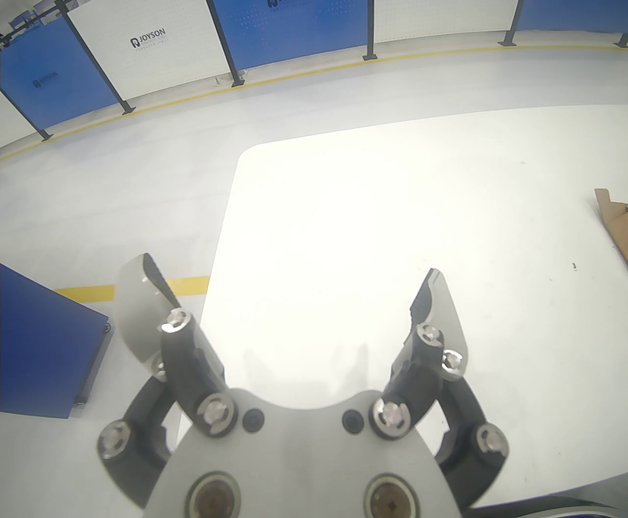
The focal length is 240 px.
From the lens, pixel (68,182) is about 2.11 m away.
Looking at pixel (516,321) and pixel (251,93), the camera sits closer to pixel (516,321).
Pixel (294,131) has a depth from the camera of 1.85 m.
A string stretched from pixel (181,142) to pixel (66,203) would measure 1.12 m.
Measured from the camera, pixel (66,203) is 1.92 m away.
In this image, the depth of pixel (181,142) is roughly 2.09 m.
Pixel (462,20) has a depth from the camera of 2.12 m.
